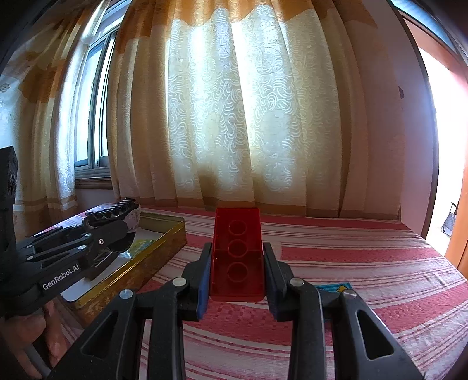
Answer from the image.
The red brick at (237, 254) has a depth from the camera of 10.6 cm.
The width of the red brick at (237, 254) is 3.1 cm.
